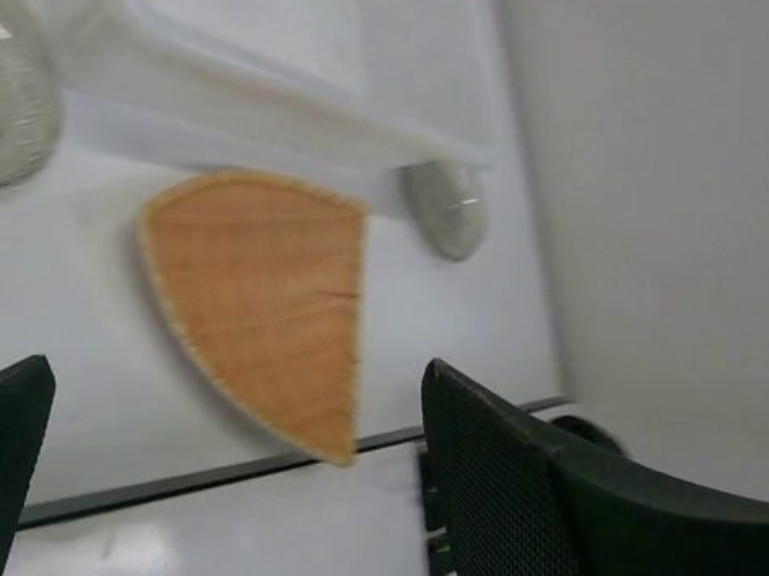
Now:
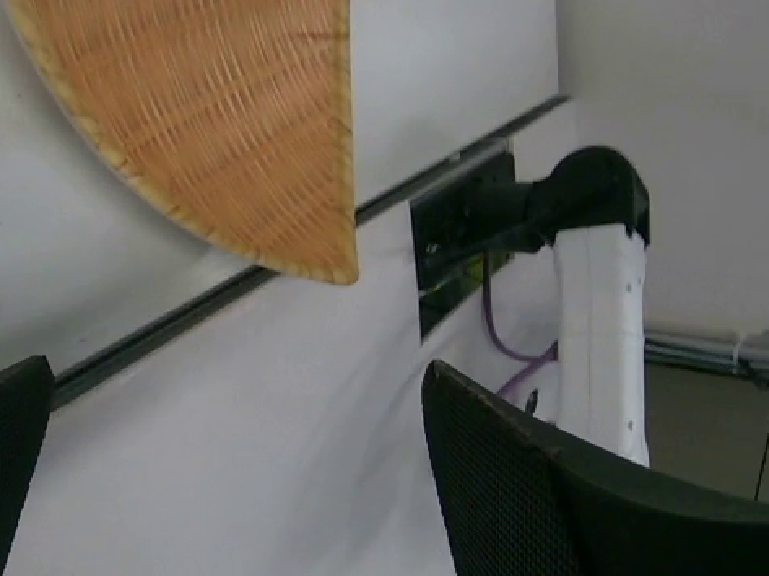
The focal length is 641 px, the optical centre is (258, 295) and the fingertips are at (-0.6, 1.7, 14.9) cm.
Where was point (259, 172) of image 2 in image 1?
[285, 377]
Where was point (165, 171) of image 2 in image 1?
[215, 355]
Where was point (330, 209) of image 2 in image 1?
[338, 412]
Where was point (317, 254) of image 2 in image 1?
[322, 439]
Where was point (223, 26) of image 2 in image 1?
[271, 278]
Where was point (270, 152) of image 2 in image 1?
[296, 366]
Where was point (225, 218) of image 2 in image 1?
[253, 398]
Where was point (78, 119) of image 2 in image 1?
[165, 300]
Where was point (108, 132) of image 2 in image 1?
[182, 316]
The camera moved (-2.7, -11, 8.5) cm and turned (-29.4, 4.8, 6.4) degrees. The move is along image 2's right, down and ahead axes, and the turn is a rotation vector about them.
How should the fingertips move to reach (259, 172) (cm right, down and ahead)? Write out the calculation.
Same point in image 1: (285, 377)
Lens distortion: small
Without the rotation = (285, 377) rotated by (29.4, -4.8, -6.4) degrees = (220, 34)
Disparity in y = 34 - 172 = -138 px
Pixels from centre = 34 - 295 = -261 px
Depth = (focal length · move down - pixels from centre · move ahead) / disparity = (641 · (-11) - (-261) · 8.5) / (-138) = (-7051 - (-2218.5)) / (-138) = -4832.5 / (-138) = 35.0 cm
Right of the camera = (x - centre x) · depth / focal length = (259 - 258) · 35.0 / 641 = 0.1 cm
Down from the camera = (y - centre y) · depth / focal length = (172 - 295) · 35.0 / 641 = -6.7 cm
Offset = (right, down, depth) - fingertips = (0.1, -6.7, 35.0) - (-0.6, 1.7, 14.9) = (0.7, -8.4, 20.1) cm
Between the fingers? no
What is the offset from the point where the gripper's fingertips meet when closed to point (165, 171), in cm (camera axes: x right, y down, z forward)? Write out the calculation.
Same point in image 1: (215, 355)
Lens distortion: small
Without the rotation = (215, 355) rotated by (29.4, -4.8, -6.4) degrees = (141, 17)
Disparity in y = 17 - 171 = -154 px
Pixels from centre = 17 - 295 = -278 px
Depth = (focal length · move down - pixels from centre · move ahead) / disparity = (641 · (-11) - (-278) · 8.5) / (-154) = (-7051 - (-2363)) / (-154) = -4688 / (-154) = 30.4 cm
Right of the camera = (x - centre x) · depth / focal length = (165 - 258) · 30.4 / 641 = -4.4 cm
Down from the camera = (y - centre y) · depth / focal length = (171 - 295) · 30.4 / 641 = -5.9 cm
Offset = (right, down, depth) - fingertips = (-4.4, -5.9, 30.4) - (-0.6, 1.7, 14.9) = (-3.8, -7.6, 15.5) cm
Between the fingers? no
